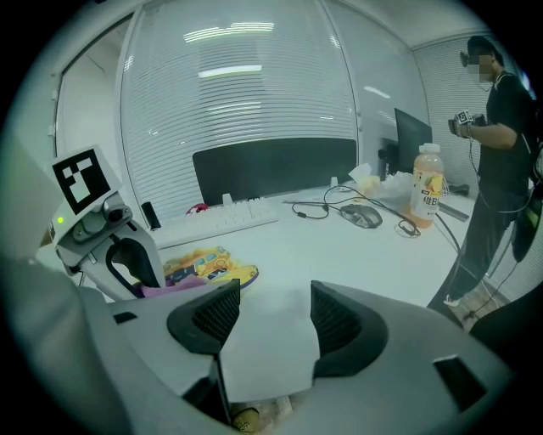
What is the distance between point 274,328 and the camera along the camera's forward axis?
0.370 feet

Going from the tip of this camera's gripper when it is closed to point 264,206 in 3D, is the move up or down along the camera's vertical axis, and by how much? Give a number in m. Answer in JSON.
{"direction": "up", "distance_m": 0.091}

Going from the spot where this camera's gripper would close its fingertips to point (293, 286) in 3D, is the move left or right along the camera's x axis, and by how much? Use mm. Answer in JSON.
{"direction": "right", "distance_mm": 35}

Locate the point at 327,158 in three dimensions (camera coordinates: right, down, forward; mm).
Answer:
(270, -296, 570)

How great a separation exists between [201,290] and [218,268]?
0.522 feet

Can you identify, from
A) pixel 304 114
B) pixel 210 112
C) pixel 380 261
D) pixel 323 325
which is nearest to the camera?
pixel 323 325

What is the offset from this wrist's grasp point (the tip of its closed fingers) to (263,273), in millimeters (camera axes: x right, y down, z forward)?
(-8, 33, 84)

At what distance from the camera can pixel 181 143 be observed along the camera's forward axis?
1.430 feet

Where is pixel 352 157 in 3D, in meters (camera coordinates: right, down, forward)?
(0.433, -0.331, 0.595)

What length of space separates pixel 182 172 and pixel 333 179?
2.390 feet

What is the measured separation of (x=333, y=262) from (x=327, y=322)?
13.5 cm

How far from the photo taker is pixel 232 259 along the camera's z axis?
0.23m

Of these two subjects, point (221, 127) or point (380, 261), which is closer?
point (380, 261)

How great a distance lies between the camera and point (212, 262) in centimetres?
22.3

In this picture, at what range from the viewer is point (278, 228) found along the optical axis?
316mm

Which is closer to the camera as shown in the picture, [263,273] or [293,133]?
[263,273]

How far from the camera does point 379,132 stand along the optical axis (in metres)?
0.63

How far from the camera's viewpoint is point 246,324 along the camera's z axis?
0.12m

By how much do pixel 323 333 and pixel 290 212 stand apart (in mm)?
344

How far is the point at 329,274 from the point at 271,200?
418 millimetres

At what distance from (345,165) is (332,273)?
0.64 meters

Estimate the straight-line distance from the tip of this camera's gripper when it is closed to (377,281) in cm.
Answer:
15.9

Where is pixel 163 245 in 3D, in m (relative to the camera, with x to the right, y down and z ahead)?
(-0.300, 0.076, 0.282)

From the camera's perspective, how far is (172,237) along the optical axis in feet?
0.97

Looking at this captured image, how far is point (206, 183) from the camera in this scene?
1.635 feet

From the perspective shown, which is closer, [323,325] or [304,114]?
[323,325]

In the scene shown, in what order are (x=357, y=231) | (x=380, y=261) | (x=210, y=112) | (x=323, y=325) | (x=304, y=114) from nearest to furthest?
1. (x=323, y=325)
2. (x=380, y=261)
3. (x=357, y=231)
4. (x=210, y=112)
5. (x=304, y=114)
